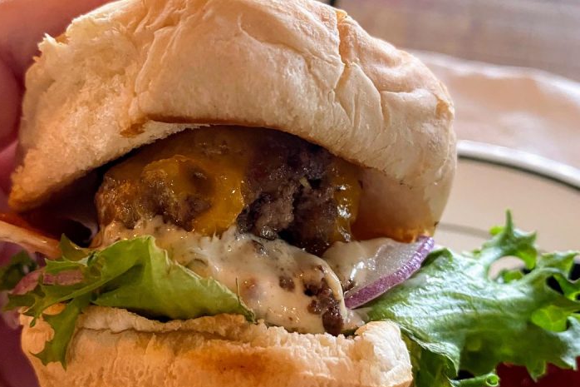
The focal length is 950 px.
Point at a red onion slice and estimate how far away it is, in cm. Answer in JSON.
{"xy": [390, 270], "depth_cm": 17.9}
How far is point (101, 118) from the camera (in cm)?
15.6
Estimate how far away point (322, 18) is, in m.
0.153
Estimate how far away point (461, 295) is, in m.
0.186
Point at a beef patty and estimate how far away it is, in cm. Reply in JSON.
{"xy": [245, 181], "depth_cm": 16.1}
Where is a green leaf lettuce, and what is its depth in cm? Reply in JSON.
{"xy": [121, 289], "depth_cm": 15.4}
